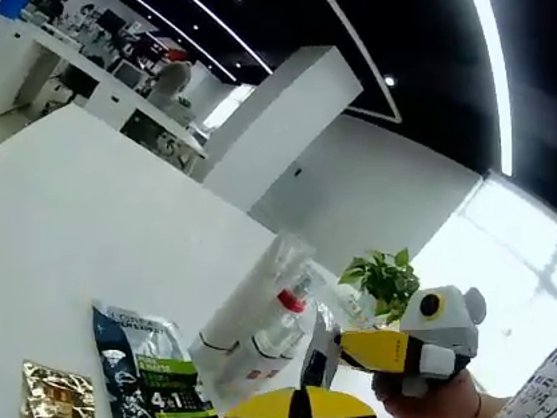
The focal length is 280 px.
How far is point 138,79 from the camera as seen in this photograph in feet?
9.425

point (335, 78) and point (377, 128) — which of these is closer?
point (335, 78)

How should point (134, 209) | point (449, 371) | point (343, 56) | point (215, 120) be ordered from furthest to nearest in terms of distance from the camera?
point (215, 120)
point (343, 56)
point (134, 209)
point (449, 371)

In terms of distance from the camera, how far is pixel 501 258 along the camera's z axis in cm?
184.2

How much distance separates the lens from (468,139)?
2287mm

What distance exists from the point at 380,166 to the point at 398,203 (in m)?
0.554

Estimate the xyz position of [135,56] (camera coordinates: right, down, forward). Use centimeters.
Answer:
(-221.0, -247.5, 354.3)

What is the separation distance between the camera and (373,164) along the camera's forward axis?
3.066m

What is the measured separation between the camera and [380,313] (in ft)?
3.374

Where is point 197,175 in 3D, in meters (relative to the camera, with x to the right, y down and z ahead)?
(-0.829, -0.359, 2.806)

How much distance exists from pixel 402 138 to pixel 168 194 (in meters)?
3.004

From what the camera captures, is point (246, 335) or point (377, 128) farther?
point (377, 128)

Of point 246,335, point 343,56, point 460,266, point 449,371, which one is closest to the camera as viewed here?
point 449,371

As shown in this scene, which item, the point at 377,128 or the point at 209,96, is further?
the point at 209,96

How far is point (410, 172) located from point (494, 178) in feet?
3.007

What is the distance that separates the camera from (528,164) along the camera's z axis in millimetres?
1721

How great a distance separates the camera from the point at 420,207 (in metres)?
2.508

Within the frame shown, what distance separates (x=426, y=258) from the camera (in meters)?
2.255

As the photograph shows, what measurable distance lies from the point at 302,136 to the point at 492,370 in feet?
9.314

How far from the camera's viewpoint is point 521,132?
157.1cm

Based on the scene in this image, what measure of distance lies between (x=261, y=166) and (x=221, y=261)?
2361 mm

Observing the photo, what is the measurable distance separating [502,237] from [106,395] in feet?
9.014

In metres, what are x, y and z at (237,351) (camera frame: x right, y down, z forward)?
(-0.045, 0.146, 0.263)
